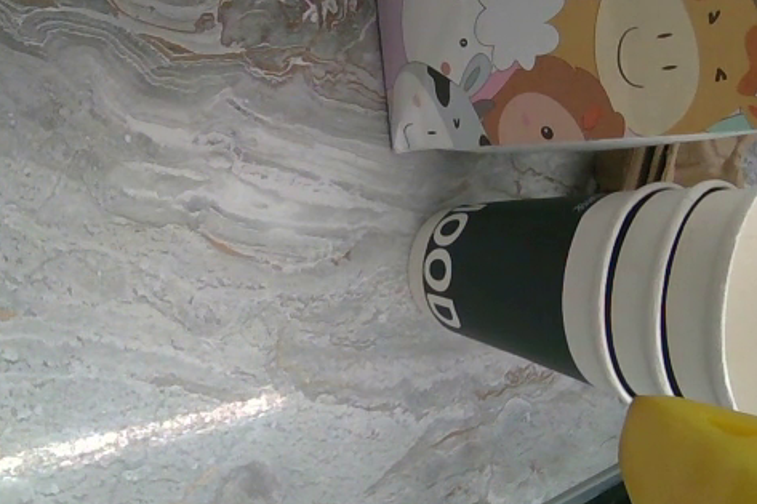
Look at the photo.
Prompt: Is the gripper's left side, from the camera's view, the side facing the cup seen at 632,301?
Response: no

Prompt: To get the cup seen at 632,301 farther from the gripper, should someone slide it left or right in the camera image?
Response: right

